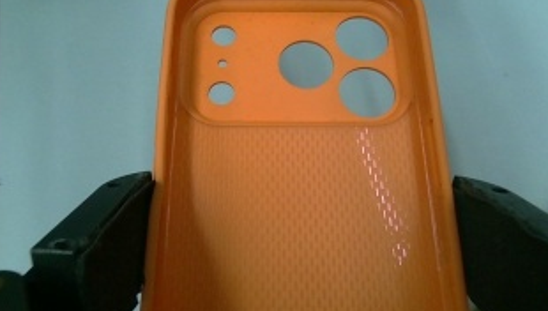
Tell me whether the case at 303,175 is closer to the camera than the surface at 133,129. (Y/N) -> Y.
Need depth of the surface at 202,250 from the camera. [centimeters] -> The range from the camera to the surface at 202,250 is 8.5 cm.
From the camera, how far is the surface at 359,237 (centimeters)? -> The distance between the lens and the surface at 359,237 is 8.7 cm.
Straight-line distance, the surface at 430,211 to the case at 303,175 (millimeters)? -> The straight-line distance between the surface at 430,211 and the case at 303,175 is 30 mm.
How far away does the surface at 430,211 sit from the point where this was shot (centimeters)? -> The surface at 430,211 is at a depth of 8.9 cm.
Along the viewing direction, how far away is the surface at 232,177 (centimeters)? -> From the viewpoint of this photo, the surface at 232,177 is 9.1 cm away.
